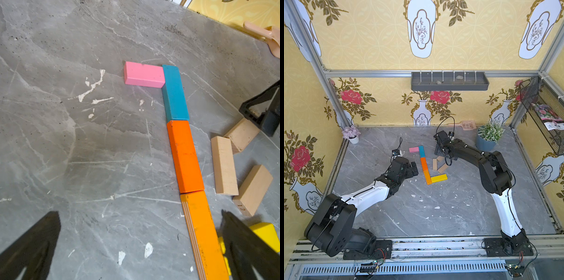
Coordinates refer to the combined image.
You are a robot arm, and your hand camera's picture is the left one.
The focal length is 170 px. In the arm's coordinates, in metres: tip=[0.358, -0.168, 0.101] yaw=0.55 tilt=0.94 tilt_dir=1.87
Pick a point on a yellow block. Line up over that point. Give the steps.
Yellow block: at (268, 233)
Where the gripper would land: (108, 215)
Offset right in the picture: about 0.201 m
Offset up in the picture: about -0.022 m
Picture right, in the arm's axes = (cos(yaw), sin(yaw)) = (cos(0.55), sin(0.55)) = (0.853, 0.523)
Picture up, in the arm's axes = (-sin(yaw), cos(yaw)) = (-0.523, 0.853)
Move = offset right * picture right + offset up * picture up = 0.201 * (0.853, 0.523) + (-0.022) * (-0.523, 0.853) = (0.183, 0.086) m
New position = tip + move = (0.358, -0.168) + (0.183, 0.086) = (0.541, -0.082) m
Distance to move = sqrt(0.183^2 + 0.086^2) = 0.202 m
Lined up before the move (within 0.02 m)? 0.202 >= 0.02, so no
